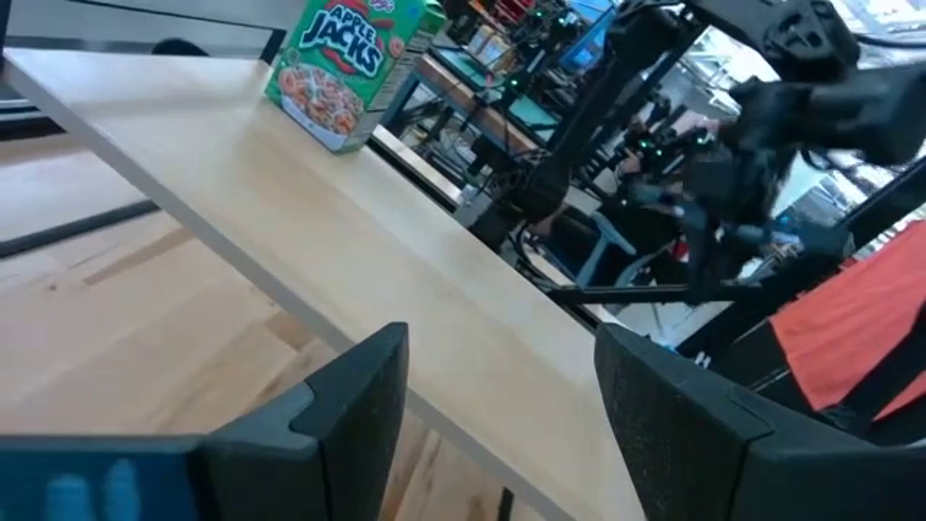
tool tip to the green cereal box at pixel [358, 38]:
10.9 inches
